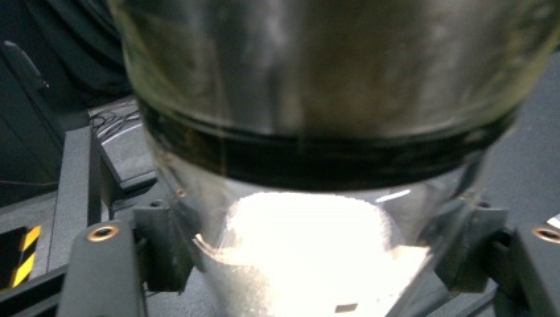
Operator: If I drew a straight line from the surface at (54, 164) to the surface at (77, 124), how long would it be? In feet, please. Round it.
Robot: 1 foot
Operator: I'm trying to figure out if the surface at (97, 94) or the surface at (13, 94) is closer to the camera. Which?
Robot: the surface at (13, 94)
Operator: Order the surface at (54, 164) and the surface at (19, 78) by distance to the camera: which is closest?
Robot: the surface at (19, 78)
